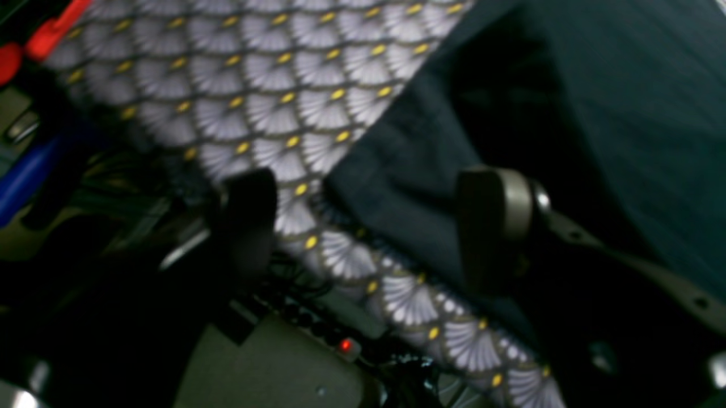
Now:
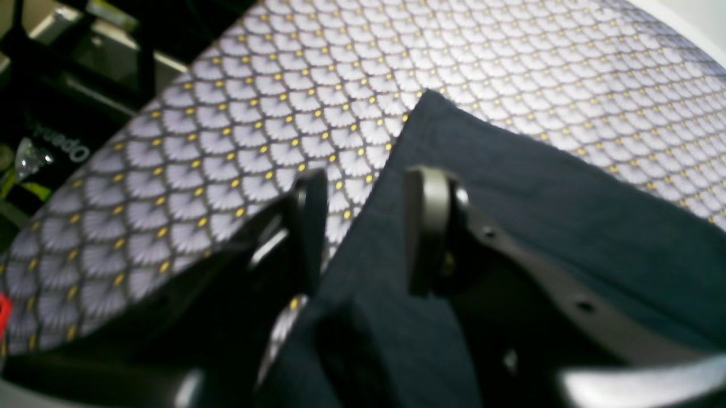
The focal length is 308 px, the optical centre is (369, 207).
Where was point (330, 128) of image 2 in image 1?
out of view
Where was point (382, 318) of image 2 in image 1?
[522, 84]
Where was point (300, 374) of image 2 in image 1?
[427, 119]
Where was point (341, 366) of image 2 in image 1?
[474, 119]
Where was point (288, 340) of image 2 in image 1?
[415, 84]
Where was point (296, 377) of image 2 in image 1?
[422, 120]
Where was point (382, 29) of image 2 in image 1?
out of view
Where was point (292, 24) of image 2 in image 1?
out of view
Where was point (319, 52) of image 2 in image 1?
out of view
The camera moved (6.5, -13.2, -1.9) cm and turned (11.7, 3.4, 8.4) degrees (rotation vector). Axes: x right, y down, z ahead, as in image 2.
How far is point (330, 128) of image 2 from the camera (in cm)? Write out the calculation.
Match in image 1: out of view, so can't triangulate
Estimated depth ≈ 30.0 cm
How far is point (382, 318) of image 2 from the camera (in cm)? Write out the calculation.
Match in image 1: (522, 84)
Lens distortion: small
Corrected for the turn = (522, 84) rotated by (-11.7, -3.4, -8.4) degrees = (478, 137)
Parallax in y = 137 − 318 = -181 px
Pixels from centre = 137 − 207 = -70 px
Depth = (focal length × move down − pixels from centre × move ahead) ÷ parallax = (308 × (-13.2) − (-70) × (-1.9)) ÷ (-181) = (-4065.6 − 133) ÷ (-181) = -4198.6 ÷ (-181) = 23.2 cm
